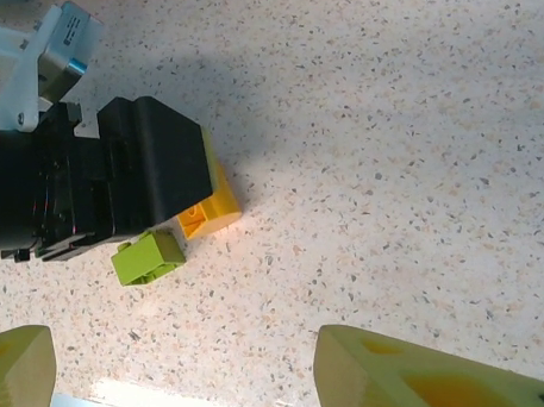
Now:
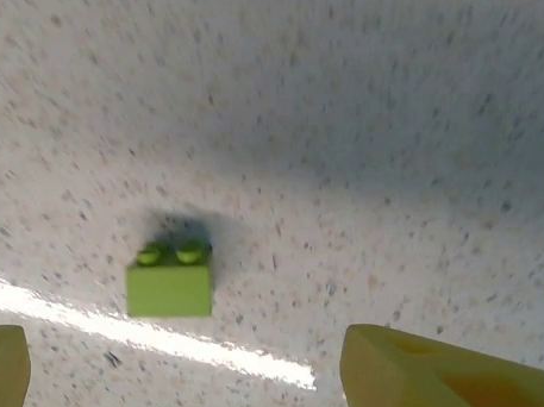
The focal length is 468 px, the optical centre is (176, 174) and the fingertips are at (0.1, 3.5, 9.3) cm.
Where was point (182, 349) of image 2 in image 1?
[177, 321]
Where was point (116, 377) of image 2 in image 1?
[137, 350]
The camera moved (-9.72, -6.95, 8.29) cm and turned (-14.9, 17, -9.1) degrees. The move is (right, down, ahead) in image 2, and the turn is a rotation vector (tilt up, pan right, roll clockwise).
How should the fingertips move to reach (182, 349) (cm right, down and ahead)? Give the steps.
Same point in image 1: (177, 321)
Lens distortion: small
With the camera's turn undone = (177, 321) rotated by (14.9, -17, 9.1) degrees = (23, 186)
Parallax in y = 186 − 349 = -163 px
Pixels from centre = 186 − 174 = 12 px
Depth = (focal length × move down − pixels from centre × move ahead) / parallax = (468 × (-6.95) − 12 × 8.29) / (-163) = (-3252.6 − 99.48) / (-163) = -3352.08 / (-163) = 20.6 cm
Right of the camera = (x − centre x) × depth / focal length = (182 − 176) × 20.6 / 468 = 0.3 cm
Down from the camera = (y − centre y) × depth / focal length = (349 − 174) × 20.6 / 468 = 7.7 cm
From the fingertips = (right, down, depth) − fingertips = (0.3, 7.7, 20.6) − (0.1, 3.5, 9.3) = (0.2, 4.2, 11.3) cm
Between the fingers? no
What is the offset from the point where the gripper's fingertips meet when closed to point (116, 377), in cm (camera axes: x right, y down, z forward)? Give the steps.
Same point in image 1: (137, 350)
Lens distortion: small
With the camera's turn undone = (137, 350) rotated by (14.9, -17, 9.1) degrees = (-23, 209)
Parallax in y = 209 − 377 = -168 px
Pixels from centre = 209 − 174 = 35 px
Depth = (focal length × move down − pixels from centre × move ahead) / parallax = (468 × (-6.95) − 35 × 8.29) / (-168) = (-3252.6 − 290.15) / (-168) = -3542.75 / (-168) = 21.1 cm
Right of the camera = (x − centre x) × depth / focal length = (116 − 176) × 21.1 / 468 = -2.7 cm
Down from the camera = (y − centre y) × depth / focal length = (377 − 174) × 21.1 / 468 = 9.2 cm
From the fingertips = (right, down, depth) − fingertips = (-2.7, 9.2, 21.1) − (0.1, 3.5, 9.3) = (-2.8, 5.7, 11.8) cm
Between the fingers? no
